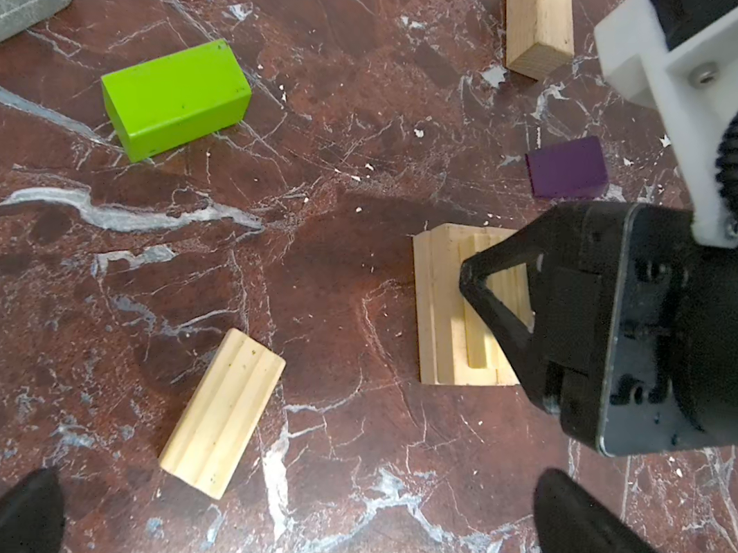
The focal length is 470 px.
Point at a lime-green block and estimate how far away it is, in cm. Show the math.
Position in the image: (174, 99)
Edges: (112, 121), (241, 72)
Size in the image = sqrt((241 - 112)^2 + (121 - 72)^2) = 138 px
Actual size ≈ 6.3 cm
Distance = focal length * actual size / size in the image = 470 * 6.3 / 138 = 21.5 cm
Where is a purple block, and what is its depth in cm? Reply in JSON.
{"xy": [565, 168], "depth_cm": 29.6}
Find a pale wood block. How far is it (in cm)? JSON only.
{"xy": [464, 358], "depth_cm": 22.6}
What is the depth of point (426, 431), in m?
0.244
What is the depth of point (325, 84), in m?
0.272
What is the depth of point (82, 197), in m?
0.217
